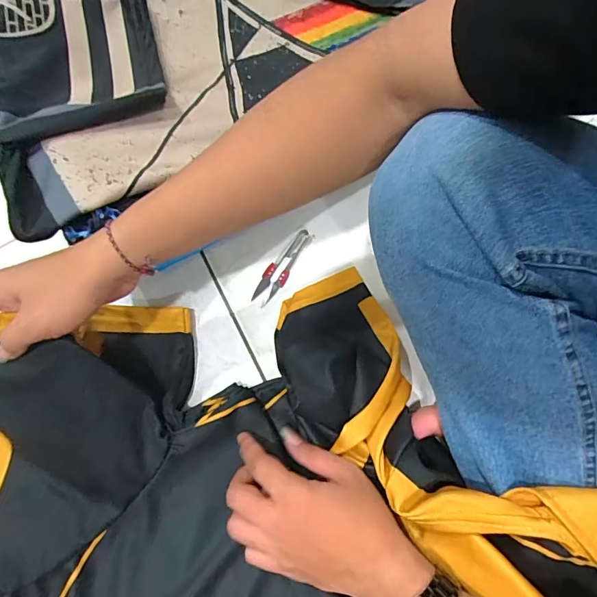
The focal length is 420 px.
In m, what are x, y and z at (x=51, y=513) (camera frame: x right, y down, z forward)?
(-0.211, 0.184, 0.358)

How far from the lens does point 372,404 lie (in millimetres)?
370

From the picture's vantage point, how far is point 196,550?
36.9 cm

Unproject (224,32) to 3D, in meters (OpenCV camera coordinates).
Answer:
(-0.083, -0.301, 0.475)

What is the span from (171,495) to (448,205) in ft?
1.110

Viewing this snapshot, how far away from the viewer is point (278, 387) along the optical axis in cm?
41.6

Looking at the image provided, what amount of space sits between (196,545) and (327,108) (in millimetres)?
373

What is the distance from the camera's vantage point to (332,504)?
12.22 inches

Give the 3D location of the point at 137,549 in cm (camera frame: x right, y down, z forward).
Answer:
(-14.2, 22.1, 36.9)

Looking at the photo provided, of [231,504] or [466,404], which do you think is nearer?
[466,404]

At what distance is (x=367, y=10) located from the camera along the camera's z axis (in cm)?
47.0

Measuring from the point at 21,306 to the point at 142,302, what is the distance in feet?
0.514

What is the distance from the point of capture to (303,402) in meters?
0.369

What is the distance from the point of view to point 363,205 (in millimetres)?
498

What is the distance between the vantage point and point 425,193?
0.252 m

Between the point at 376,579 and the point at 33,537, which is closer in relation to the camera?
the point at 376,579

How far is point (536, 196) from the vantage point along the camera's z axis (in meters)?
0.235

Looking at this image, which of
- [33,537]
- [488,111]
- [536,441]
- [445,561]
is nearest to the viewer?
[488,111]

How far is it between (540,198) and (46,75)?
17.13 inches

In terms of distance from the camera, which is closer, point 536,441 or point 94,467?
point 536,441

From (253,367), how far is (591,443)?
0.286m

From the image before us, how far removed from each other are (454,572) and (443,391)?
133 mm

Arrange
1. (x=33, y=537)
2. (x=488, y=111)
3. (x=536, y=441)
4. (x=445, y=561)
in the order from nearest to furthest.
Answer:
(x=488, y=111) → (x=536, y=441) → (x=445, y=561) → (x=33, y=537)
